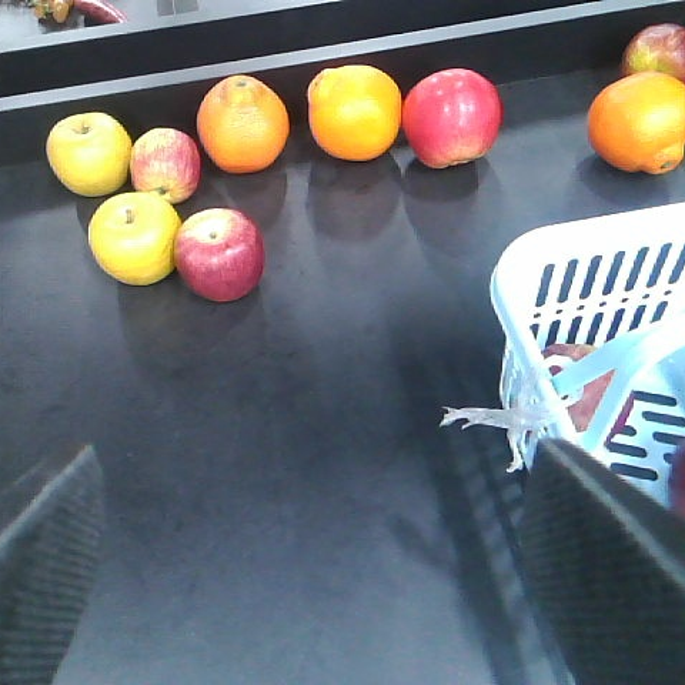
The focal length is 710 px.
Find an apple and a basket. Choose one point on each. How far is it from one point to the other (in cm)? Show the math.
Apple: pixel (454, 107), depth ≈ 65.3 cm
Basket: pixel (672, 288), depth ≈ 51.3 cm
Gap in the image plane ≈ 21.5 cm
Depth gap = 65.3 - 51.3 = 14.0 cm
Distance = sqrt(gap in the image plane^2 + depth gap^2) = sqrt(21.5^2 + 14.0^2) = 25.7 cm
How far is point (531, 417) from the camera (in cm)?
38.4
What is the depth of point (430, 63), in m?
0.762
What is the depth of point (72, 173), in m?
0.680
